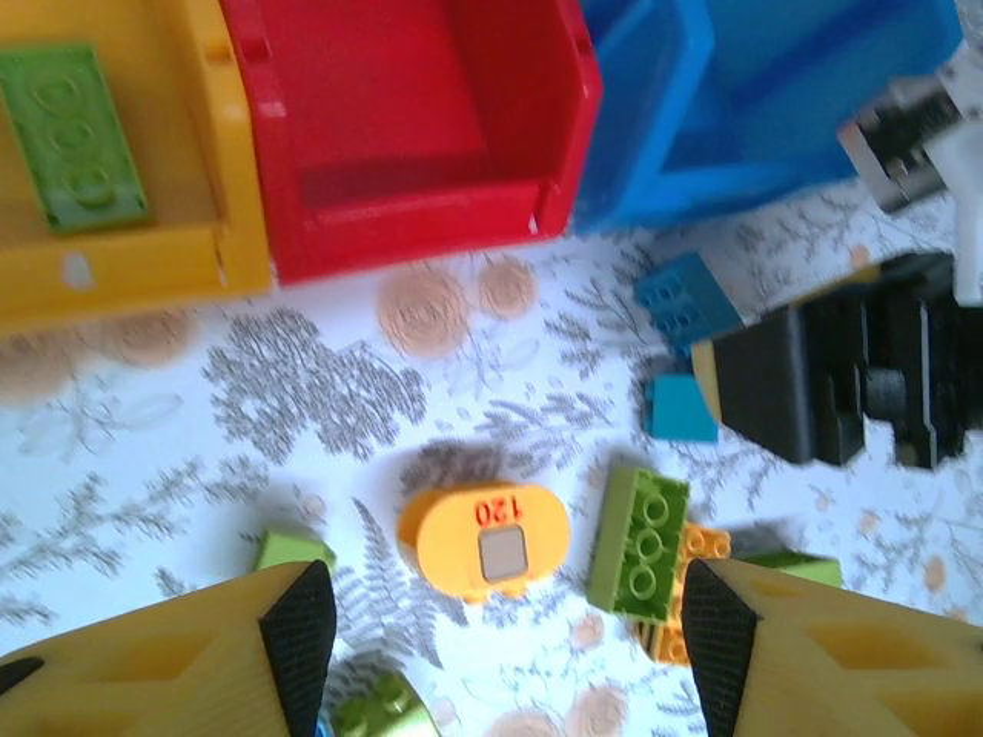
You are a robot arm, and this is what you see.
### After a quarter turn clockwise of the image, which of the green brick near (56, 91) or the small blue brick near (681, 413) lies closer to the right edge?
the green brick

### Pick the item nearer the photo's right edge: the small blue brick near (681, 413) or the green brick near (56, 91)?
the small blue brick

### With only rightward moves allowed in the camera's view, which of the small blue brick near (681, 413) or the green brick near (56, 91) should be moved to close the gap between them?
the green brick

